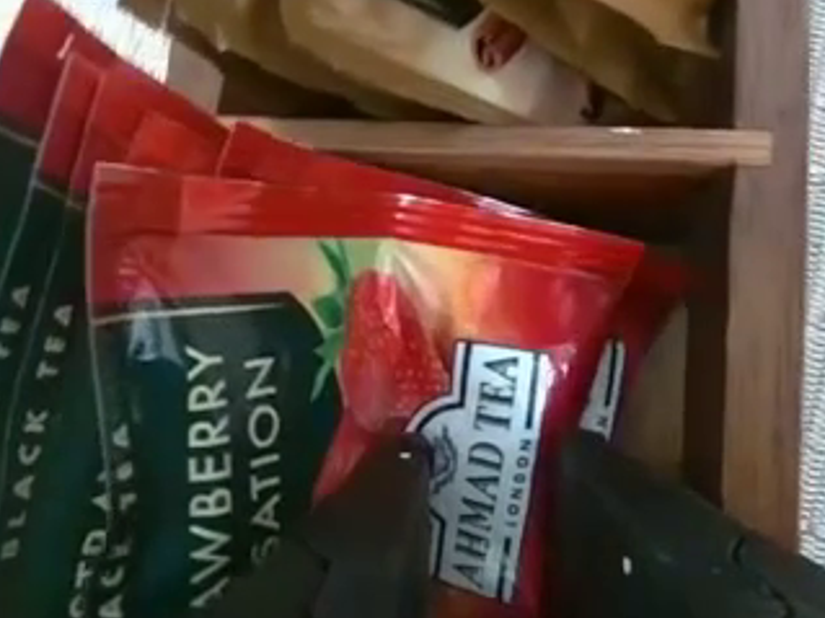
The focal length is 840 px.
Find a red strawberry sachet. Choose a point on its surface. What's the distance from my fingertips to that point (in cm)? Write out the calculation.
Where the fingertips would meet: pixel (480, 452), depth ≈ 11.0 cm
Red strawberry sachet: pixel (319, 314), depth ≈ 9.4 cm
Forward = object depth - fingertip depth = 9.4 - 11.0 = -1.6 cm
Right of the fingertips ≈ -1.9 cm
Down from the fingertips ≈ -1.8 cm
Total distance = √(forward² + right² + down²) = √((-1.6)² + (-1.9)² + (-1.8)²) = 3.1 cm
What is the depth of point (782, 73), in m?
0.092
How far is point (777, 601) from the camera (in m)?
0.062
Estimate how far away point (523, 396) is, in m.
0.096
